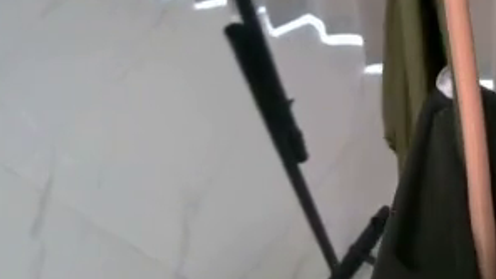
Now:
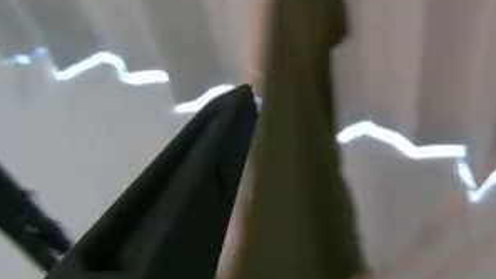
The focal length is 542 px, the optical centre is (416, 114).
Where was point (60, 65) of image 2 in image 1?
[275, 25]
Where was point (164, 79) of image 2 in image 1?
[358, 42]
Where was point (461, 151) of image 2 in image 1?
out of view
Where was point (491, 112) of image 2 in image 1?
out of view
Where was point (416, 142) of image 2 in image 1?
out of view
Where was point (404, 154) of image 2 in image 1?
out of view
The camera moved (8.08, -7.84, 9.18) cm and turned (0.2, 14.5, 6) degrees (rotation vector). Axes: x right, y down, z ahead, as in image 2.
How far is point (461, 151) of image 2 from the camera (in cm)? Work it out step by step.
Match in image 1: out of view, so can't triangulate
Estimated depth ≈ 138.8 cm
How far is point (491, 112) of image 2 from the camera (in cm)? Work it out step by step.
Match in image 1: out of view, so can't triangulate
Estimated depth ≈ 120.9 cm
